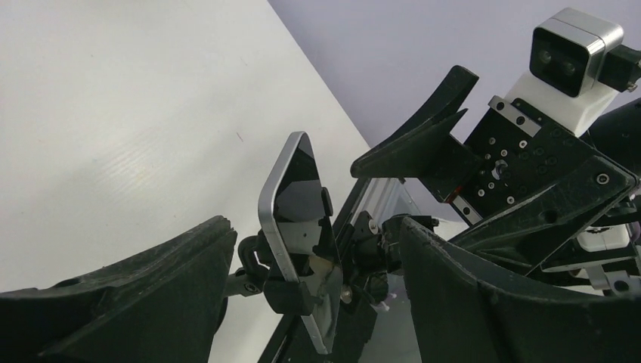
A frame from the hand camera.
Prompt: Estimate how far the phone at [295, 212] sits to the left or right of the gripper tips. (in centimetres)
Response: Left by 1.1 cm

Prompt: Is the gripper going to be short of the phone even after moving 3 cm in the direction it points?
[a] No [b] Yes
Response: [a] No

